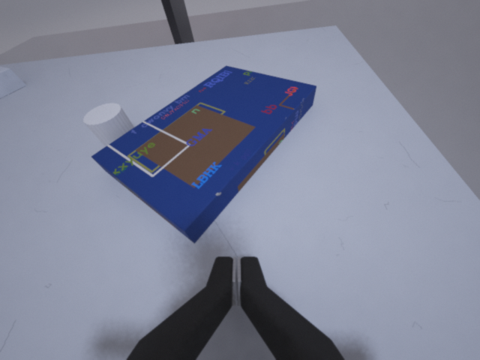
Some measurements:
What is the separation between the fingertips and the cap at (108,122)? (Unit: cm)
16.1
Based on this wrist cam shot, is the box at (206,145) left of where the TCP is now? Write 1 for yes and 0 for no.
1
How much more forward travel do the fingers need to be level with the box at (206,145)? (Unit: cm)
5.8
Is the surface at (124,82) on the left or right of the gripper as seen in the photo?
left
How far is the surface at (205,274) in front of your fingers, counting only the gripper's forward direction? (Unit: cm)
0.7
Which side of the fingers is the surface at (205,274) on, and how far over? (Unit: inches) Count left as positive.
0.7
